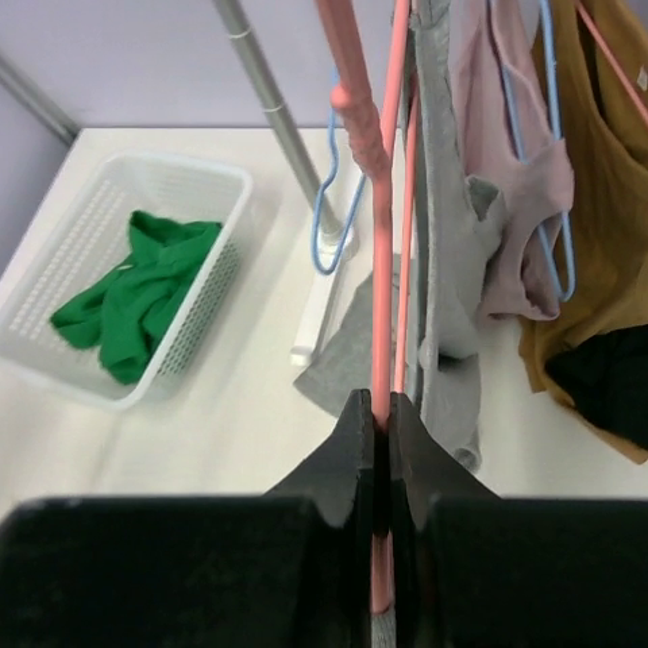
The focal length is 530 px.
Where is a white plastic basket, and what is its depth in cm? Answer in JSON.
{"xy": [184, 189], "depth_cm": 76.9}
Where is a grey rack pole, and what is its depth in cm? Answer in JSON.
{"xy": [240, 33], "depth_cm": 43.7}
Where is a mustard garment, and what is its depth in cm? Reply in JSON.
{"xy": [645, 219], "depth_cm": 39.8}
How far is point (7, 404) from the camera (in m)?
0.743
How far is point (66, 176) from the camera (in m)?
0.924
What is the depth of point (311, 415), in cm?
64.8
